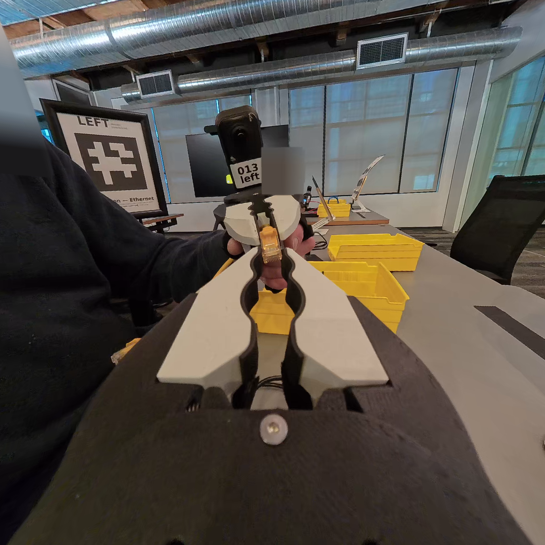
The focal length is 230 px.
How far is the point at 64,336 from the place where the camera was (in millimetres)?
276

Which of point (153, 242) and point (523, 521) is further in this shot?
point (153, 242)

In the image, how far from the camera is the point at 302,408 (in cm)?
30.5

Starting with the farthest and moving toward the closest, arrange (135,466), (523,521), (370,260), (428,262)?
1. (428,262)
2. (370,260)
3. (523,521)
4. (135,466)

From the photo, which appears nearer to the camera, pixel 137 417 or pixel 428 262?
pixel 137 417

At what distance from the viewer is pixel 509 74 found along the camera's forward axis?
3.521 metres

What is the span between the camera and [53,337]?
0.266m

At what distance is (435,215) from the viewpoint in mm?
4727

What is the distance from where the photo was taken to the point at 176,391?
6.0 cm

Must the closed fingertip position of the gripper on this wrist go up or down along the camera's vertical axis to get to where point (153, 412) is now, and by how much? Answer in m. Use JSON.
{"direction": "down", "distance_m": 0.049}

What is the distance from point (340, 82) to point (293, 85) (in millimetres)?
890

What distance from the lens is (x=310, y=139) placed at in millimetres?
4702

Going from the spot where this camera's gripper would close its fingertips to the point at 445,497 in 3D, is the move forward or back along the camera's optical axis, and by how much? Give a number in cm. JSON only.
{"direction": "back", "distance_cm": 11.2}

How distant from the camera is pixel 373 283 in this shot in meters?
0.586

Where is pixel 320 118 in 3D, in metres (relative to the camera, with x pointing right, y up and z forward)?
(0.947, 3.072, 4.553)

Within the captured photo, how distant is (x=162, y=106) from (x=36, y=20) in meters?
2.039

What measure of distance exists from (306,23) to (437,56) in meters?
2.280

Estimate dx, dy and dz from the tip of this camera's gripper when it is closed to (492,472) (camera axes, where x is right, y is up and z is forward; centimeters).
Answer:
(22.8, -22.2, 8.5)

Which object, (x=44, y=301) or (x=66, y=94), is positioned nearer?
(x=44, y=301)

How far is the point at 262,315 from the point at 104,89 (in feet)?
21.030

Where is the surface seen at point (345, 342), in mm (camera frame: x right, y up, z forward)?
(24, -23, 75)

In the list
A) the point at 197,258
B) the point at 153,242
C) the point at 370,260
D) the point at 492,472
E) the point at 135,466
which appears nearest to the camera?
the point at 135,466

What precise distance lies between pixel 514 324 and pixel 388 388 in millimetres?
637

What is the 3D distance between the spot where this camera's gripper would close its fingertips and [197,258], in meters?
0.254

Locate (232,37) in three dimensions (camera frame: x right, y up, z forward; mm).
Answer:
(-488, 2861, 2779)

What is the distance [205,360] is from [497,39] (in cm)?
556.7

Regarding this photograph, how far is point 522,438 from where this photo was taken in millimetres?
266
